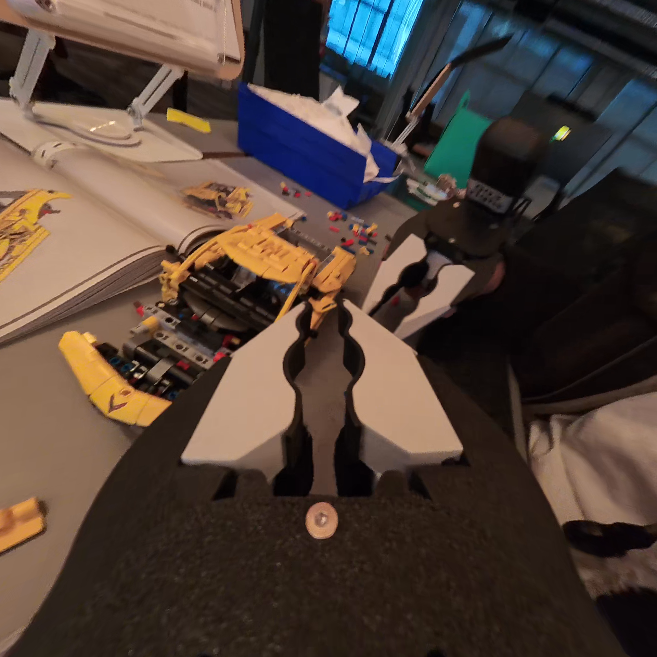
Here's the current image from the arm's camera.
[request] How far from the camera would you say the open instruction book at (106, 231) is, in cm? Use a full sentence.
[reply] The open instruction book at (106, 231) appears at a camera distance of 22.5 cm.
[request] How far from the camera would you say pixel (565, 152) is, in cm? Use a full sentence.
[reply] Pixel (565, 152) appears at a camera distance of 465.8 cm.
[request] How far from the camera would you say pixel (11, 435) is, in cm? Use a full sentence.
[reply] Pixel (11, 435) appears at a camera distance of 14.0 cm.
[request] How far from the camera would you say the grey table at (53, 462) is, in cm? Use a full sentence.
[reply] The grey table at (53, 462) appears at a camera distance of 13.9 cm.
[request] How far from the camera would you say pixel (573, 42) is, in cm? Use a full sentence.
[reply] Pixel (573, 42) appears at a camera distance of 432.0 cm.
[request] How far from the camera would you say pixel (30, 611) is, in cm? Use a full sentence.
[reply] Pixel (30, 611) appears at a camera distance of 10.7 cm.
